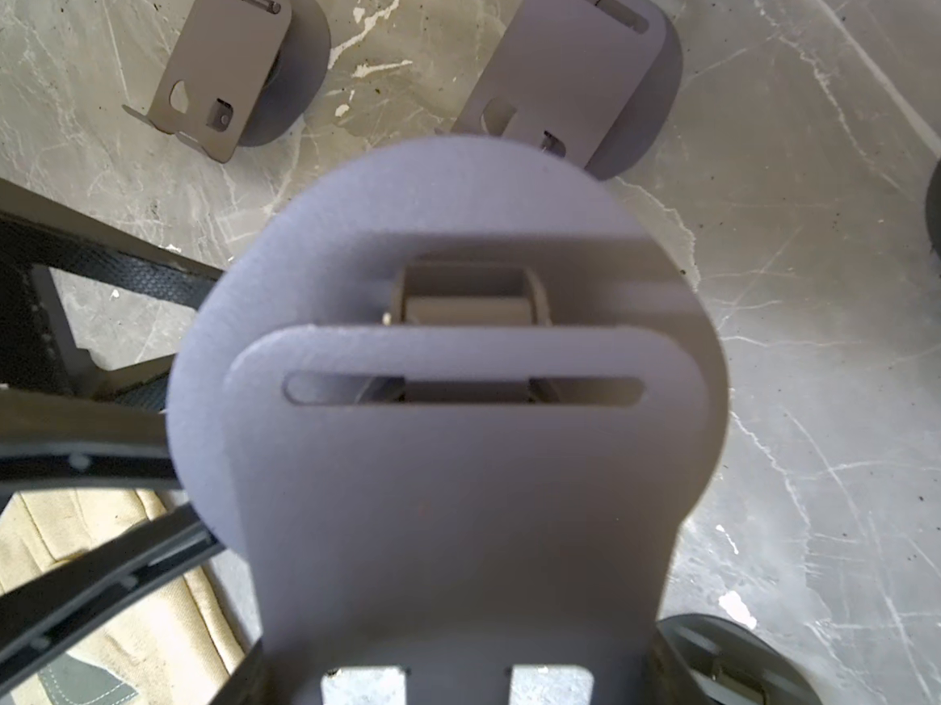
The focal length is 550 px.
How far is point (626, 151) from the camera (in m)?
0.24
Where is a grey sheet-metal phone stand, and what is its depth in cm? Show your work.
Pixel: (250, 52)
Endpoints: (182, 30), (306, 106)
Apparent size = √((306 − 182)² + (106 − 30)²) = 145 px
Actual size ≈ 7.0 cm
Depth = focal length × actual size ÷ apparent size = 550 × 7.0 ÷ 145 = 26.6 cm
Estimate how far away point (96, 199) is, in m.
0.31
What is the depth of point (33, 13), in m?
0.33
